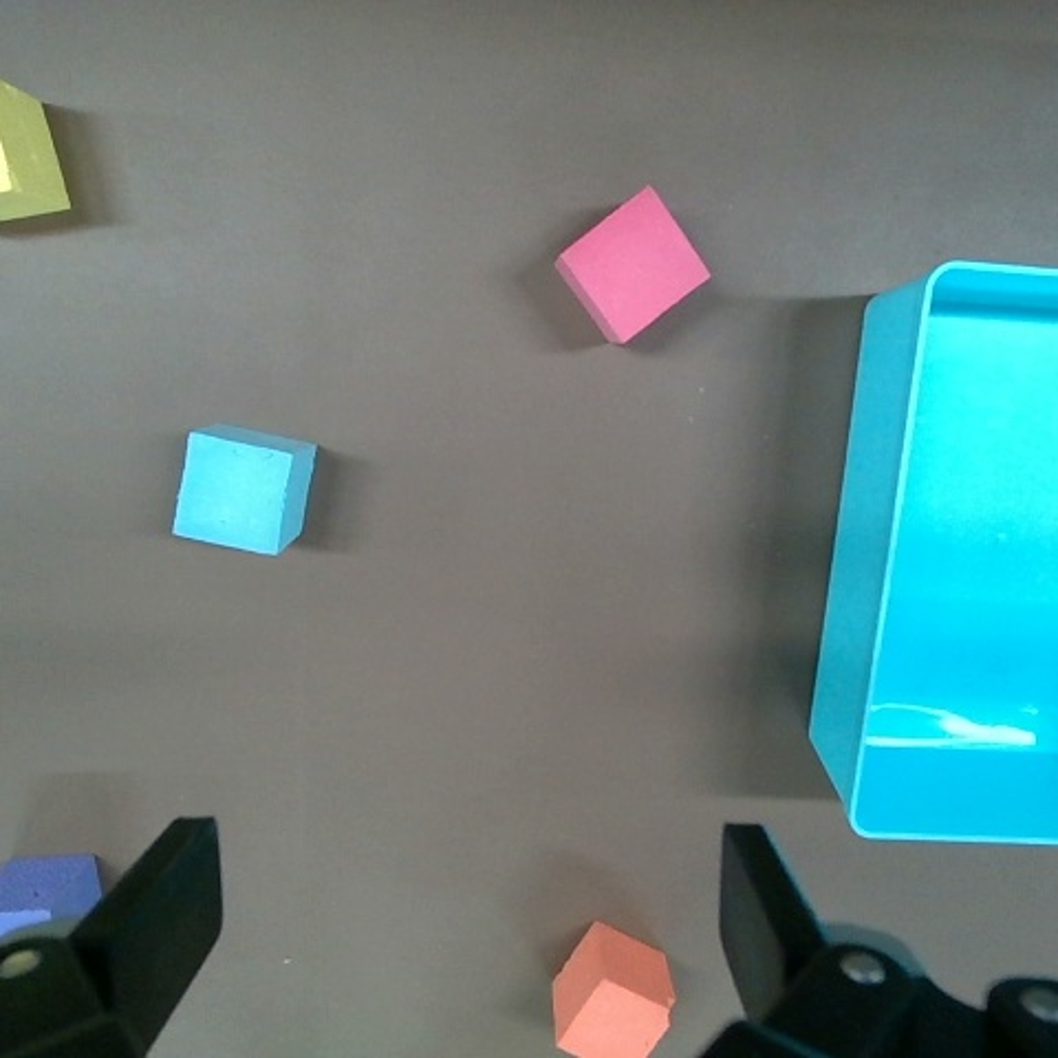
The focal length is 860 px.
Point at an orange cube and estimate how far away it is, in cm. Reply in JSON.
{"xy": [613, 997], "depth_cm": 54.0}
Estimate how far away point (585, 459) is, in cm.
54.0
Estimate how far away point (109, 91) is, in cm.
48.9
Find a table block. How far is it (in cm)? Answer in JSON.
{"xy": [247, 479], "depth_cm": 47.4}
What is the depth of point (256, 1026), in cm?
62.1
